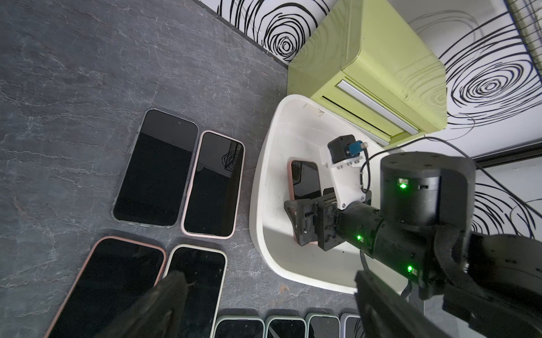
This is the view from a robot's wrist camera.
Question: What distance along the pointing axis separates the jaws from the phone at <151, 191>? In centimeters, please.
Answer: Roughly 14.5 cm.

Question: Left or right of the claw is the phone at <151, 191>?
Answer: Left.

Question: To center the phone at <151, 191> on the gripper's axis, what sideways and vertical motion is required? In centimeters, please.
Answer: Left by 15.2 cm; down by 4.5 cm.

